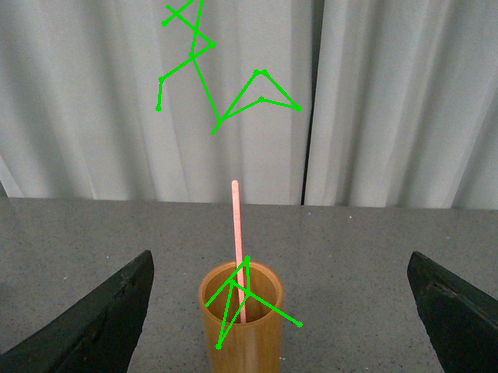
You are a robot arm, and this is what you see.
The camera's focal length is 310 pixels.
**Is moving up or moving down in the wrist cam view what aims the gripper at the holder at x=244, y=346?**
Shift down.

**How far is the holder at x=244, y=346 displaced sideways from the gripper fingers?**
Best guess: 1.3cm left.

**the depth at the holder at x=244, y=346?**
Roughly 26.6cm.

